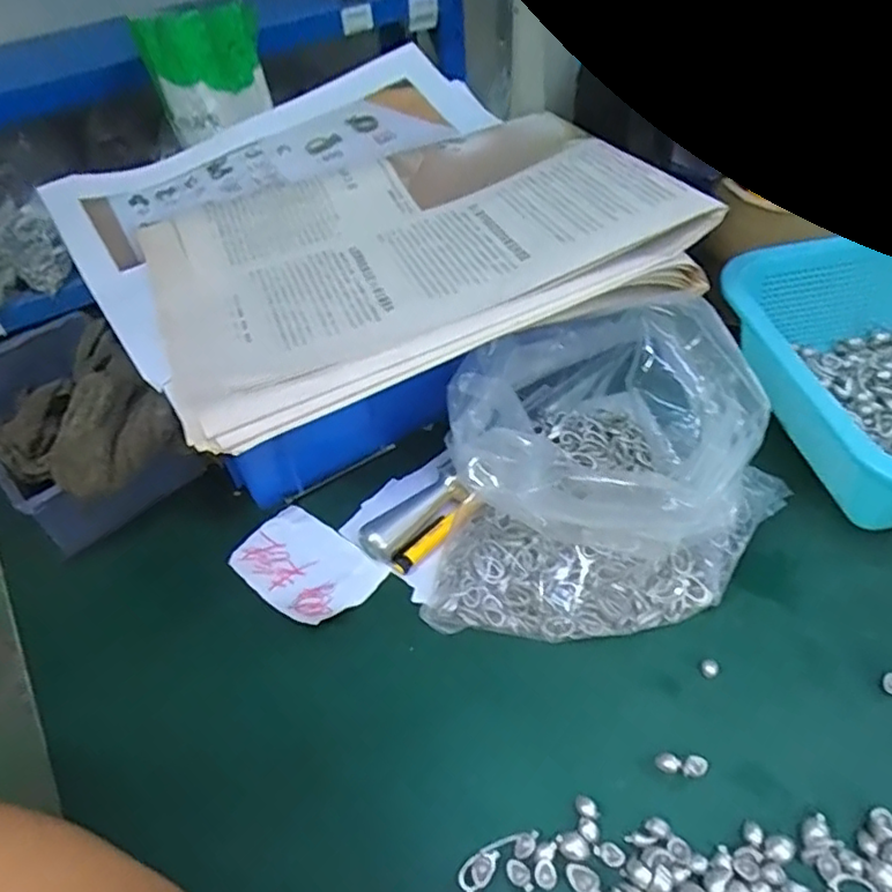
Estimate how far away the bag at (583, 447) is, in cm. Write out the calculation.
Opposite edges: (461, 481), (785, 484)
Real size ≈ 16.3 cm
Size in pixels = √((785 − 461)² + (484 − 481)²) = 324 px
Focal length ≈ 670 px
Distance from the camera = focal length × real size / size in pixels = 670 × 16.3 / 324 = 33.7 cm
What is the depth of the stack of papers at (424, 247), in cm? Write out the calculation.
Opposite edges: (185, 434), (724, 203)
Real size ≈ 36.0 cm
Size in pixels = √((724 − 185)² + (434 − 203)²) = 586 px
Distance from the camera = focal length × real size / size in pixels = 670 × 36.0 / 586 = 41.2 cm
